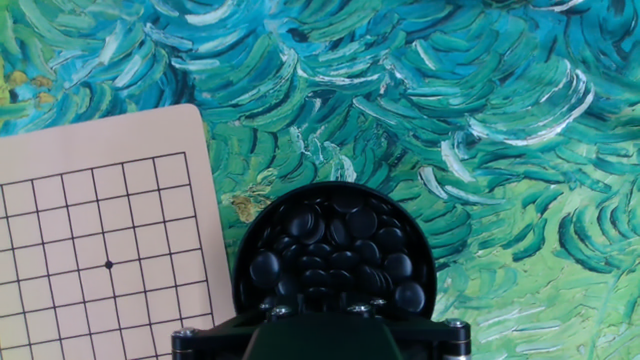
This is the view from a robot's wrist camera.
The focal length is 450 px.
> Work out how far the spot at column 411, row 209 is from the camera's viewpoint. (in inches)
That's 13.1 inches.
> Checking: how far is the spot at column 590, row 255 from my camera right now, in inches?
13.1 inches, roughly.
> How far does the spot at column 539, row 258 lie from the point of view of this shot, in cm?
The depth is 33.3 centimetres.
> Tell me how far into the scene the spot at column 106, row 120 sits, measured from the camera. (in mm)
That's 333 millimetres.
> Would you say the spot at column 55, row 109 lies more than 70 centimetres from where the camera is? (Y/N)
N
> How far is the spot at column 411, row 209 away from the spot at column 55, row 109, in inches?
That's roughly 10.7 inches.
